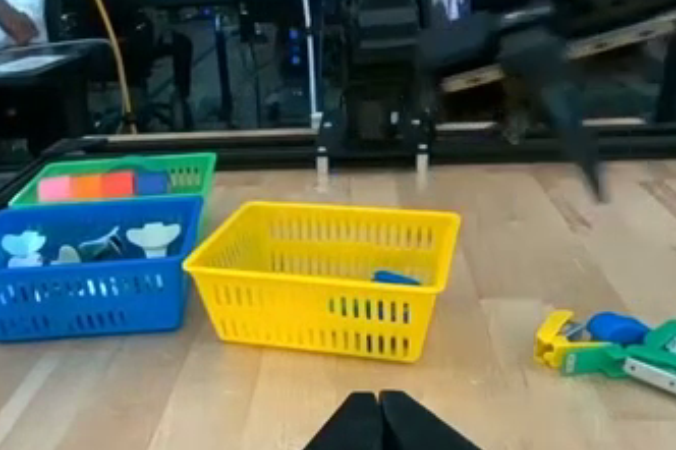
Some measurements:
Hooking the blue basket at pixel x=104, y=298 and towing it rightward across the picture would take it which way, away from the centre or toward the centre?
Answer: Toward the centre.
Would cropping away the left half of this picture keep the blue basket at pixel x=104, y=298 in view?
Answer: No.
